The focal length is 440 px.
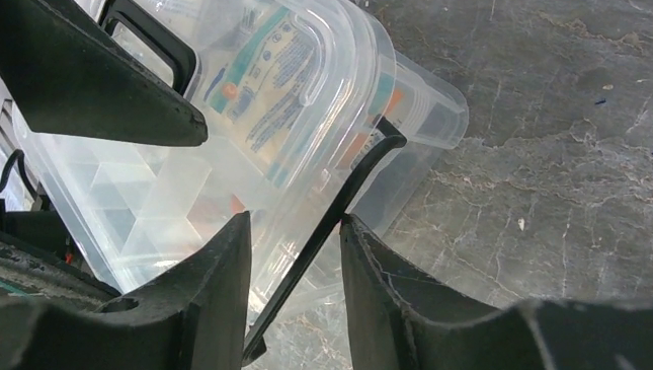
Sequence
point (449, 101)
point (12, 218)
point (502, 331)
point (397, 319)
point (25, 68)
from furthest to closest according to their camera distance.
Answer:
point (12, 218) → point (449, 101) → point (25, 68) → point (397, 319) → point (502, 331)

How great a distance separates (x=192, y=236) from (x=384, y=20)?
0.183m

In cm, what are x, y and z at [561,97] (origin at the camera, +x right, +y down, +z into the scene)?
(11.5, -4.3, 21.9)

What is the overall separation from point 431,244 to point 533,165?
0.068m

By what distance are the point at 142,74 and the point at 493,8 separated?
0.188m

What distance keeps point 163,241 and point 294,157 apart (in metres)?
0.083

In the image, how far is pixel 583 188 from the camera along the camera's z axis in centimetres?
21.3

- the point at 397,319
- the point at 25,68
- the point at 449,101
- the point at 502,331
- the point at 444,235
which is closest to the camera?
the point at 502,331

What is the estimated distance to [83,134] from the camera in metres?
0.168

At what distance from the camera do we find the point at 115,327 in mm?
42

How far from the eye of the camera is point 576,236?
21.4 cm

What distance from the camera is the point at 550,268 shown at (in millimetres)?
220

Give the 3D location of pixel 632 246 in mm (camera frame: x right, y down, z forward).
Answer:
(135, 27, 202)

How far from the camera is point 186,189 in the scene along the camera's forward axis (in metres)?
0.175

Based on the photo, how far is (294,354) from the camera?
30.7cm

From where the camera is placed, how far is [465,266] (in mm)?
243

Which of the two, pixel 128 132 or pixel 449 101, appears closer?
pixel 128 132

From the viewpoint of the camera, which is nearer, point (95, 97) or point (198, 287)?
point (198, 287)

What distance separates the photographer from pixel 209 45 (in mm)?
166

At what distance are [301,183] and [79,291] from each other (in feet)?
0.229

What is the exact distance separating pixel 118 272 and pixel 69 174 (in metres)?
0.073

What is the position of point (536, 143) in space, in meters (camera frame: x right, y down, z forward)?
(0.105, -0.021, 0.225)

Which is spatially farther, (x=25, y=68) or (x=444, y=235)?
(x=444, y=235)
